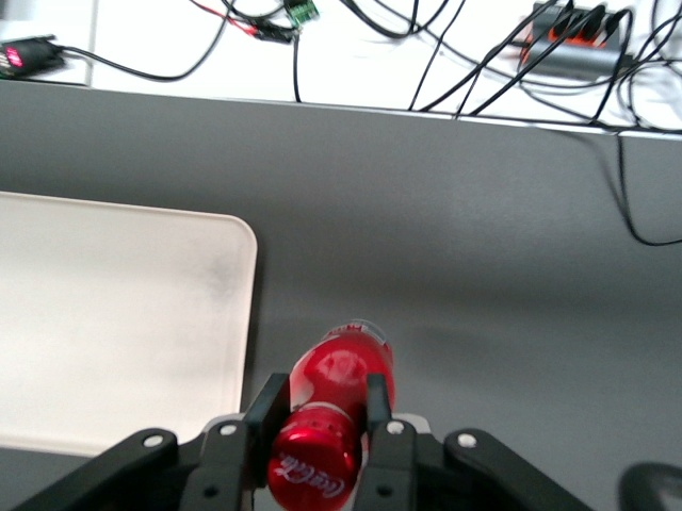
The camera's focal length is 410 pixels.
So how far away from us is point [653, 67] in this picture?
It's about 44.3 cm away.
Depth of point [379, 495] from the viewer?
About 7.6 cm from the camera.
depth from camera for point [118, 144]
Maybe 44.5 cm.
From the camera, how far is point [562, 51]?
It's 43.2 cm away.
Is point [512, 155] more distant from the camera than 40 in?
no
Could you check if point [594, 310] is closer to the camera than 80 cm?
yes
